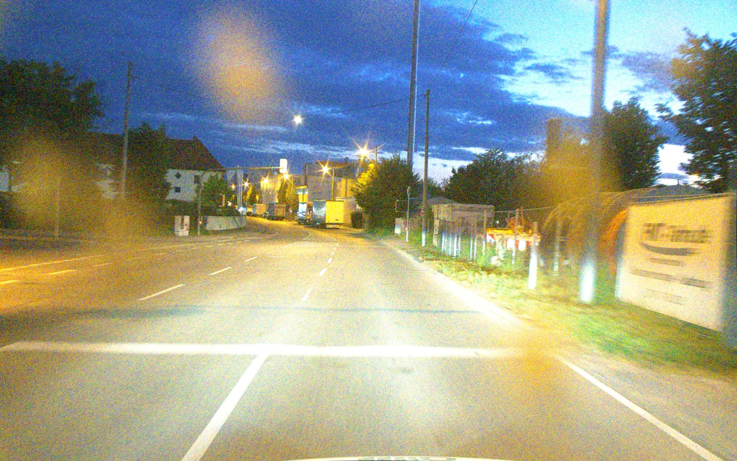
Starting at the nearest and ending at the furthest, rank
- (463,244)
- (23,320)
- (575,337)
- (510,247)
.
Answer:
(575,337), (23,320), (510,247), (463,244)

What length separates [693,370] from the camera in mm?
6930

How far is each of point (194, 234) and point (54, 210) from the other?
11661mm

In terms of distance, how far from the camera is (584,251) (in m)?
11.5

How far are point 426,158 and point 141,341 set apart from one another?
3414 cm

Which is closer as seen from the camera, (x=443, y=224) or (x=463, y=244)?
(x=463, y=244)

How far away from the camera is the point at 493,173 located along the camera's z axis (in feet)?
224

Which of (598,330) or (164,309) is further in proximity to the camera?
(164,309)

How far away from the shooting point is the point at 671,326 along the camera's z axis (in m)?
8.61

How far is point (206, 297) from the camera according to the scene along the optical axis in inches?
494

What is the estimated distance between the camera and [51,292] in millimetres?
12758

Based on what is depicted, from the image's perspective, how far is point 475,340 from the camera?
8.47m

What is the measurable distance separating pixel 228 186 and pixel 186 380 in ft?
216

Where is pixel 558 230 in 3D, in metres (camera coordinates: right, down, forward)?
(4.36, 0.08, 14.67)

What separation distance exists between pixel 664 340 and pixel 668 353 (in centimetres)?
34

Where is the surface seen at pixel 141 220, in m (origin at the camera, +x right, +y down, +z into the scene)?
(-15.88, -0.39, 42.25)

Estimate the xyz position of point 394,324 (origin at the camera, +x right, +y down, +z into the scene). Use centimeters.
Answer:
(30, 144, 962)

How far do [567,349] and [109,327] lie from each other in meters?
6.33

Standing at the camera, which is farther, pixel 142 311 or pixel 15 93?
pixel 15 93

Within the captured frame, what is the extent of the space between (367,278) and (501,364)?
11.1 metres

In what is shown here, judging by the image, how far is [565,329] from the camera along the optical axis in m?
8.80

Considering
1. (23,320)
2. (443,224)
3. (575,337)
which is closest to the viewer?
(575,337)

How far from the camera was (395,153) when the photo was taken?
6886 cm
